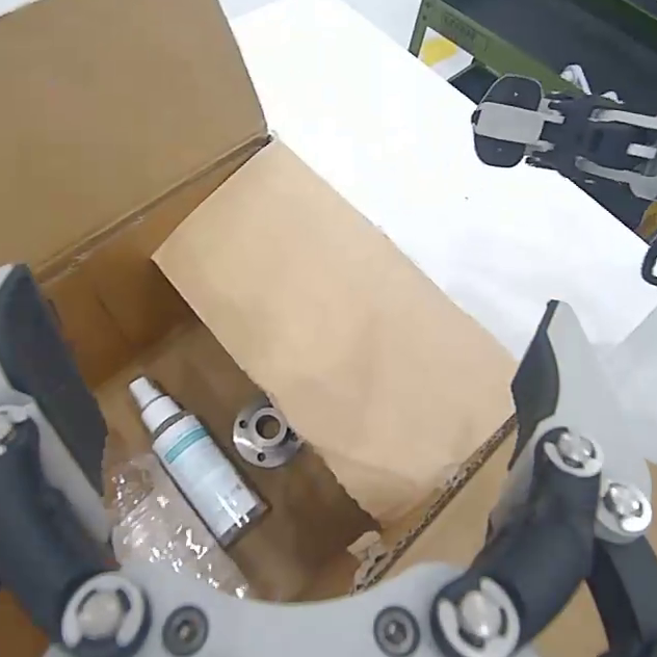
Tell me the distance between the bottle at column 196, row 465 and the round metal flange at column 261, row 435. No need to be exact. Around 0.06 metres
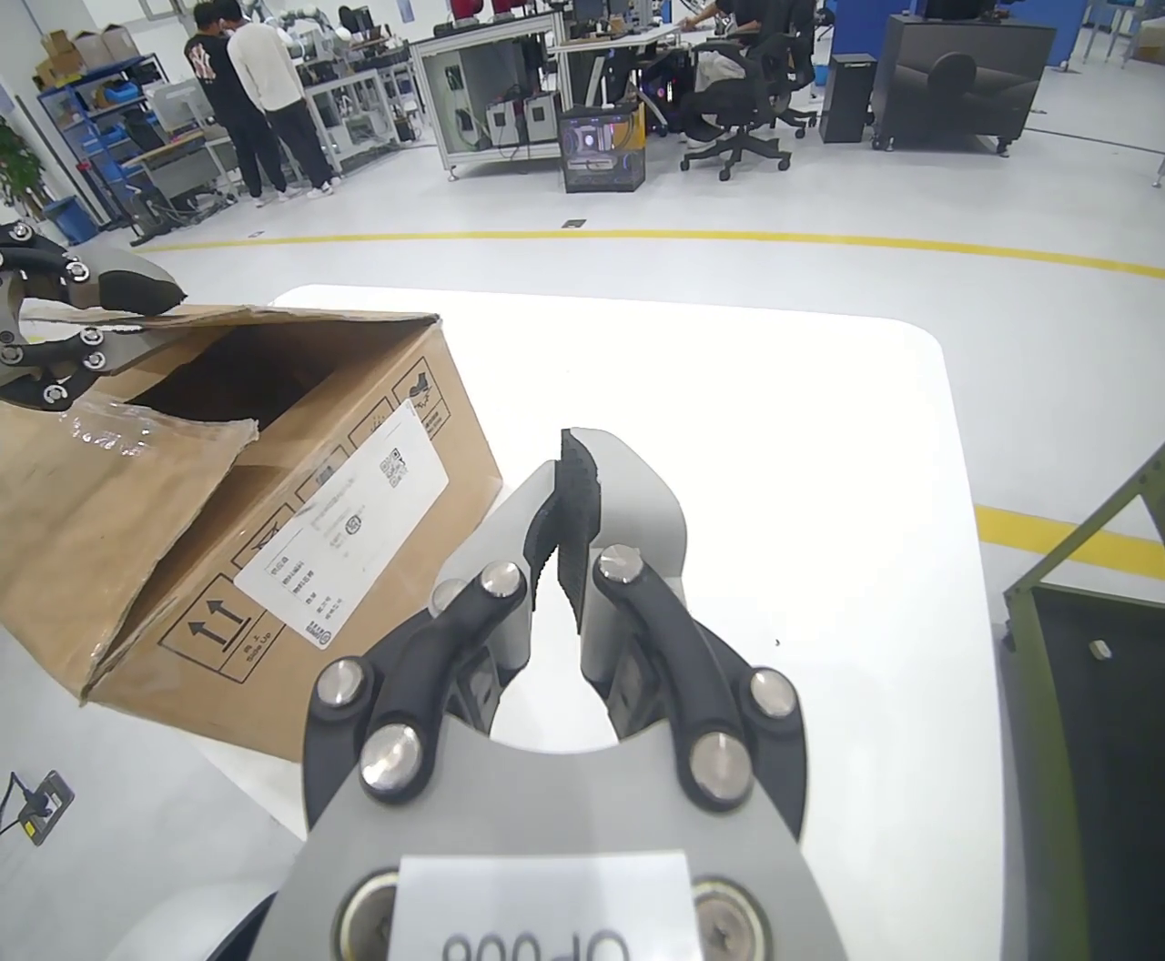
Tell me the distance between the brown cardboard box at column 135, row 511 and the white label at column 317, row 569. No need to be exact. Around 0.08 metres
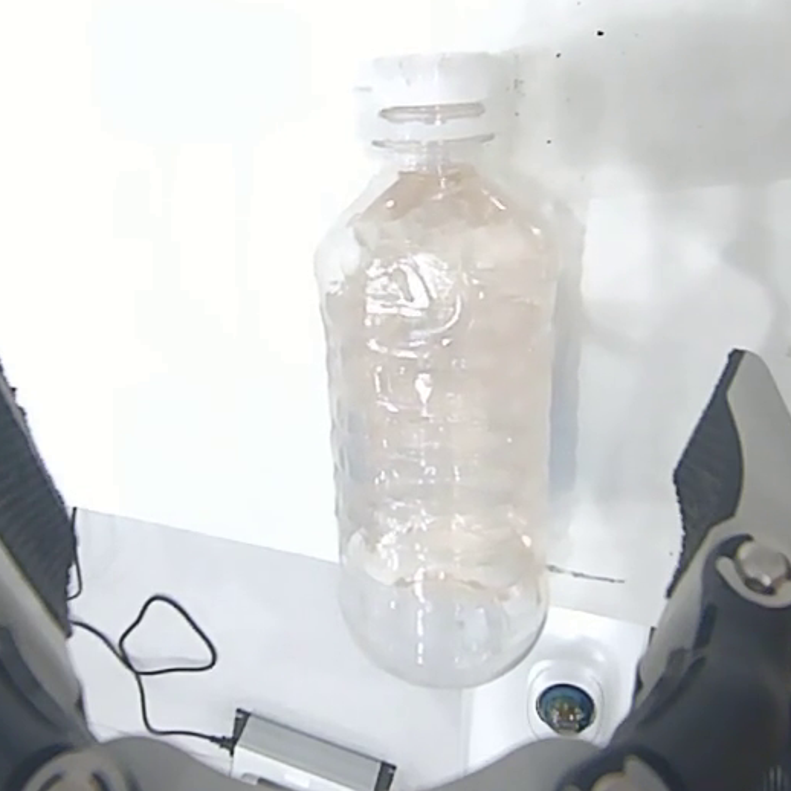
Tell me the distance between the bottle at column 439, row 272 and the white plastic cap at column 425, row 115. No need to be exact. Around 0.04 metres
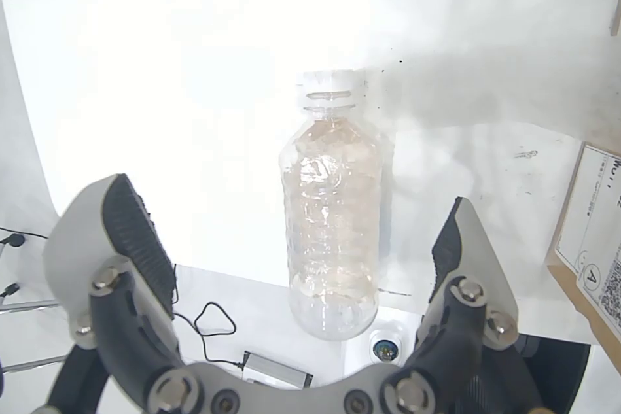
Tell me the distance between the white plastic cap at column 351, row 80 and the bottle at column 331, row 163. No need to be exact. Around 0.06 metres
